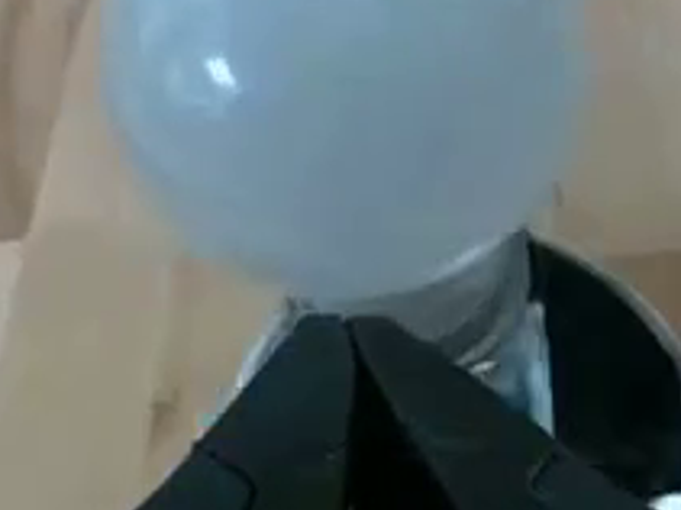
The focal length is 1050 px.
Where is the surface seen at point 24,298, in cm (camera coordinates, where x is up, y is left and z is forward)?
(-1.2, 8.5, 27.6)

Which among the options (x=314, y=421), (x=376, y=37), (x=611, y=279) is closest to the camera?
(x=314, y=421)

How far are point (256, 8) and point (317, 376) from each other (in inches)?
2.15

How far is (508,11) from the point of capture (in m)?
0.125

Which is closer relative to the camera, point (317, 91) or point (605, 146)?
point (317, 91)

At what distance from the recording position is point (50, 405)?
0.841 feet

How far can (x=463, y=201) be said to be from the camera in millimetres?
128

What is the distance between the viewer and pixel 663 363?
219 mm

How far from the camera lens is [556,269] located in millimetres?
234

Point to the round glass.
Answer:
[337,40]

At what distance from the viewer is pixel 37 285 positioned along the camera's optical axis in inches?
10.92

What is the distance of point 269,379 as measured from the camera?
0.088 meters

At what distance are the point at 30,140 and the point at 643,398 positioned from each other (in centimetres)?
19.0

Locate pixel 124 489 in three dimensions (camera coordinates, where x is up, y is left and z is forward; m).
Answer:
(-0.053, 0.050, 0.241)

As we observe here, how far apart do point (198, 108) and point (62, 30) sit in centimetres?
22.6

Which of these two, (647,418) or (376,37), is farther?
(647,418)

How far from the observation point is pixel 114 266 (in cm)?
27.6

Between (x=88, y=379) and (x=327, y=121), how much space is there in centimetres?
15.6
